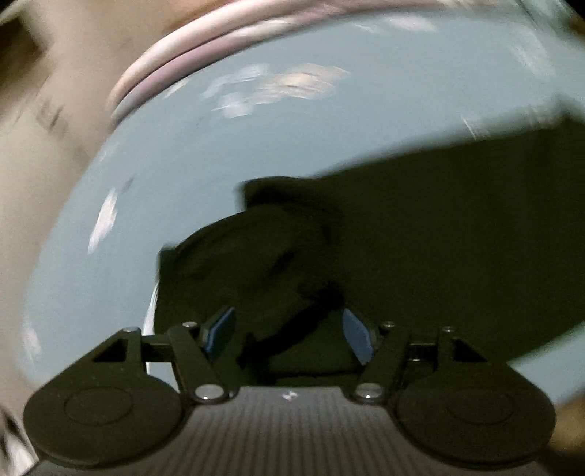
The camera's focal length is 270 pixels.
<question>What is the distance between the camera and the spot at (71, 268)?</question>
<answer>That's 0.496 metres.</answer>
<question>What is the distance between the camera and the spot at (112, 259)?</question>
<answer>That's 0.438 metres.</answer>
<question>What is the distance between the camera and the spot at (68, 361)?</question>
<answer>That's 0.347 metres.</answer>
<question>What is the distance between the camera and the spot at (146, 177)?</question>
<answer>That's 0.553 metres.</answer>
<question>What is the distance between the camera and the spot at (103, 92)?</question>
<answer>That's 1.398 metres.</answer>
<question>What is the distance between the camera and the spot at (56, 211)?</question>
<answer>That's 1.071 metres.</answer>
